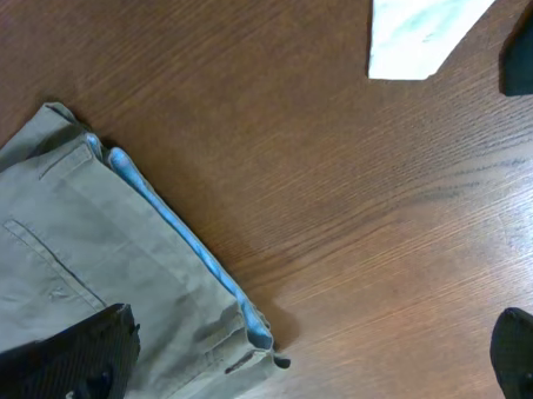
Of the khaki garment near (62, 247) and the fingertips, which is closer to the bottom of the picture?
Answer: The fingertips are closer to the bottom edge than the khaki garment near (62, 247).
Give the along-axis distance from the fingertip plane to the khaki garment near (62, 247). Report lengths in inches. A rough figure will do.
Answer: Looking down the gripper's axis, the fingertips are behind the khaki garment near (62, 247) by 8 in.
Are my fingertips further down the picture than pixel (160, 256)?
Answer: Yes.
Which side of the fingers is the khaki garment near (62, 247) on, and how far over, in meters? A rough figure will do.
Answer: The off-center distance of the khaki garment near (62, 247) from the gripper centerline is 0.22 m left.
